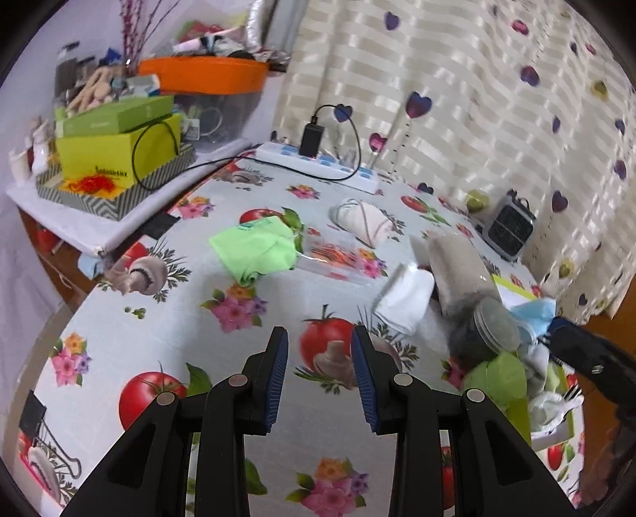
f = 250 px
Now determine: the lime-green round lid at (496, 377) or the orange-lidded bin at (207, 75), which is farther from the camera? the orange-lidded bin
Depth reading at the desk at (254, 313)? 216 mm
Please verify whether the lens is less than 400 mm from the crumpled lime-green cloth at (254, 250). yep
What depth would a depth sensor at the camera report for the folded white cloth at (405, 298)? 253 mm
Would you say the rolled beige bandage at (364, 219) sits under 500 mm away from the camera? yep
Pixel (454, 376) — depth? 214 mm
